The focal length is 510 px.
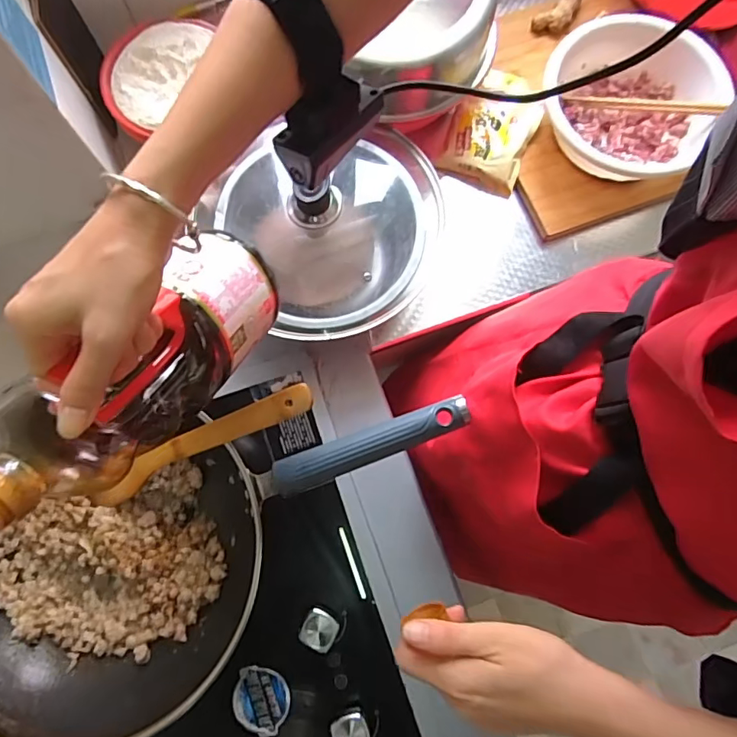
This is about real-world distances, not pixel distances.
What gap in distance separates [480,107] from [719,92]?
315 mm

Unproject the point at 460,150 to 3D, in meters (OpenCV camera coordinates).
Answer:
(0.128, -0.306, 0.723)

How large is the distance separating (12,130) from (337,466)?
0.499 meters

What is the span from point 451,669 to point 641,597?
0.225m

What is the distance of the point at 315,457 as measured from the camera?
1.499ft

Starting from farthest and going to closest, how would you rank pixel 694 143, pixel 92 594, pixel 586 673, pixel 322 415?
pixel 694 143 → pixel 322 415 → pixel 92 594 → pixel 586 673

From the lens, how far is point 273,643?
0.579 m

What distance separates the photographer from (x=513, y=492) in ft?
1.475

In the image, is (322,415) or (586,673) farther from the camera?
(322,415)

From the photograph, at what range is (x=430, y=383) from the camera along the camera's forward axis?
26.50 inches

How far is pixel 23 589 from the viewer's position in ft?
1.672

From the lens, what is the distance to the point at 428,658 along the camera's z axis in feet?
1.025

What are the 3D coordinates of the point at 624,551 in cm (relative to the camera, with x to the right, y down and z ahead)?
(20.1, 14.4, 40.5)

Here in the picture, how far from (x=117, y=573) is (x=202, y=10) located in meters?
0.730

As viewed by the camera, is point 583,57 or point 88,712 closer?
point 88,712

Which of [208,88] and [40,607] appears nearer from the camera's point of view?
[208,88]

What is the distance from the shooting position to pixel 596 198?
709 millimetres

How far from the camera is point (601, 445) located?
0.406 meters

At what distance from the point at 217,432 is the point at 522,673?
31.2 centimetres

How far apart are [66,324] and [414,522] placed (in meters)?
0.479

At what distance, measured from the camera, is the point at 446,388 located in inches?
25.02

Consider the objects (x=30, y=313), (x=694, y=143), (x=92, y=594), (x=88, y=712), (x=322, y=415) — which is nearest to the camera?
(x=30, y=313)

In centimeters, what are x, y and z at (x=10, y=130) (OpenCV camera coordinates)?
(-38.4, -25.4, 52.9)
